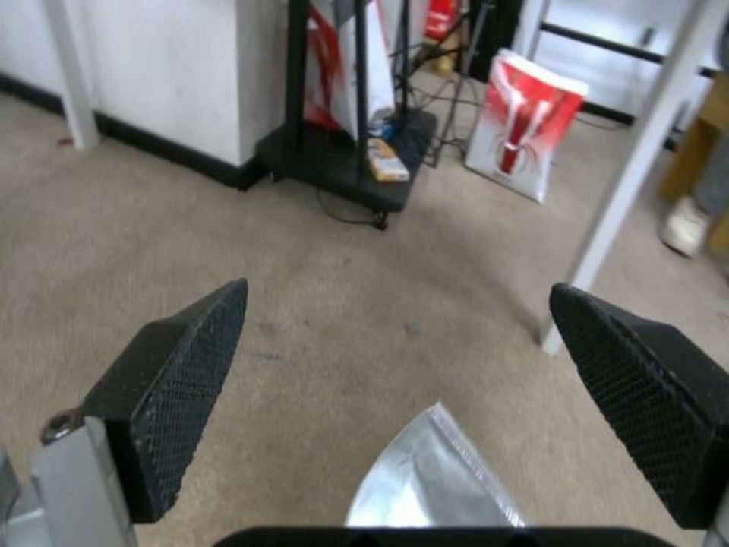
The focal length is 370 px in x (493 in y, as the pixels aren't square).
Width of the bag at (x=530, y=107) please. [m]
0.268 m
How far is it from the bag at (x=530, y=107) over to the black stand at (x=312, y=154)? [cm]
73.0 cm
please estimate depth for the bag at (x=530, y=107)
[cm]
120.7 cm
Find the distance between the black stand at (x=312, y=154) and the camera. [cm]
103.1 cm
